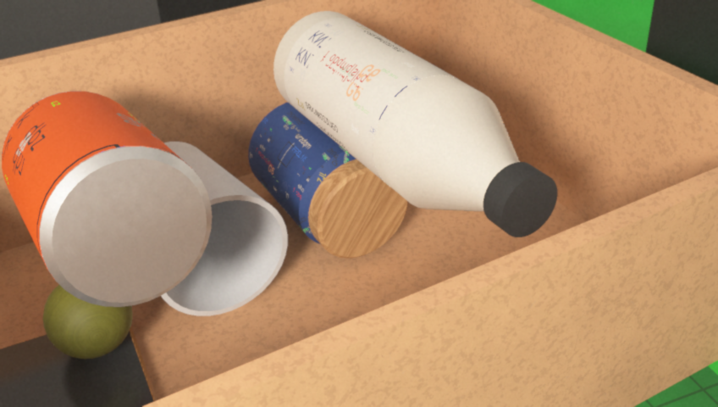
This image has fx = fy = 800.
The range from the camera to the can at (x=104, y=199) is 331 mm.
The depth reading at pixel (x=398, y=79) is 386 mm.
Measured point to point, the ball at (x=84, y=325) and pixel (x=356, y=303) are 146 mm apart.
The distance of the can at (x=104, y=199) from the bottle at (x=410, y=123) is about 137 mm.
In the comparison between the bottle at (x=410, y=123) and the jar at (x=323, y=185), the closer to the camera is the bottle.
